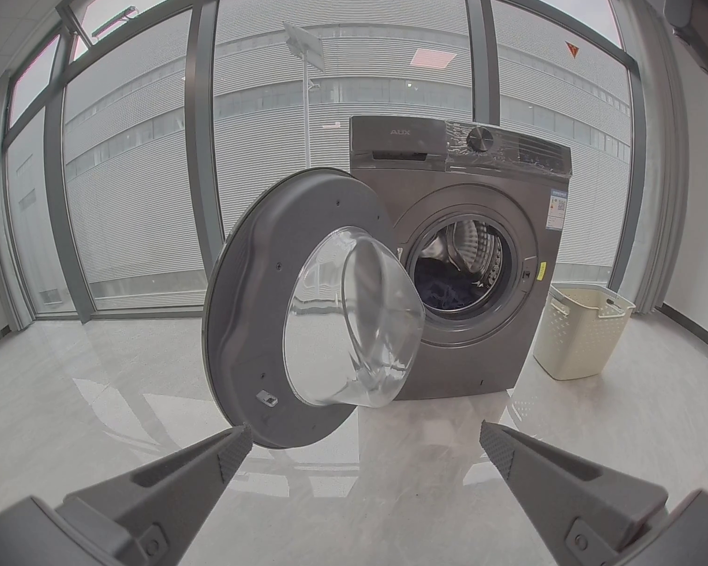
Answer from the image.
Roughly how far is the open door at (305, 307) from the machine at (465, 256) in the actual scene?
About 73.1 cm, straight-line.
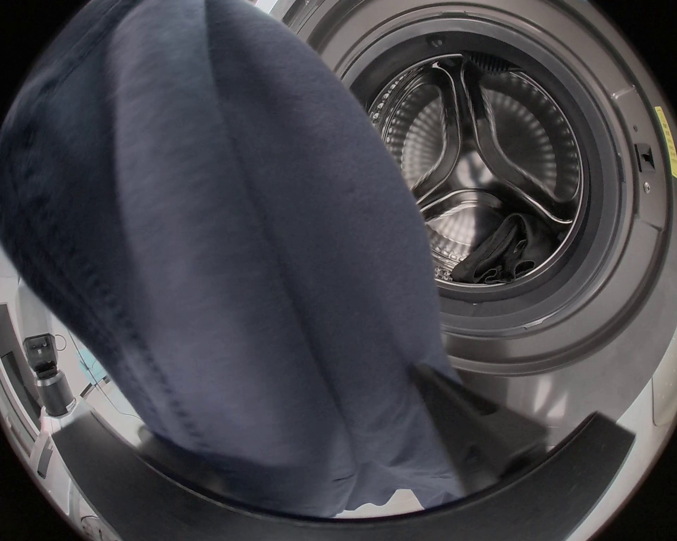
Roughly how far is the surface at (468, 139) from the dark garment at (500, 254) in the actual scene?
About 24.5 cm, straight-line.
